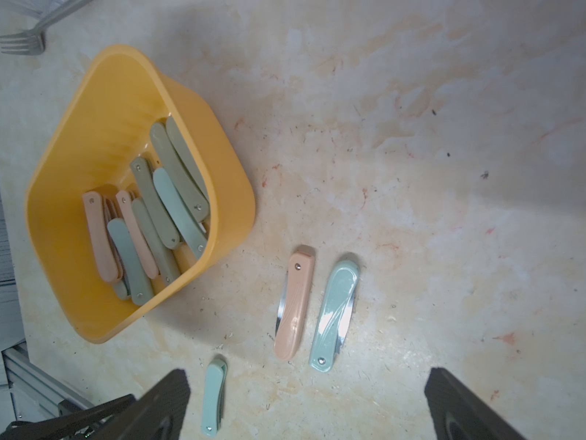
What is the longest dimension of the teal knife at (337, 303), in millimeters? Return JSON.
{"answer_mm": 98}
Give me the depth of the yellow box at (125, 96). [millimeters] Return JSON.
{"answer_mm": 202}
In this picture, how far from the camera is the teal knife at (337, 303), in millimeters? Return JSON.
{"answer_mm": 200}
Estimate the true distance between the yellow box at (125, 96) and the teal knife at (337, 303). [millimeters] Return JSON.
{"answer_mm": 235}
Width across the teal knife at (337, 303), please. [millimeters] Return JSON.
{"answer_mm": 25}
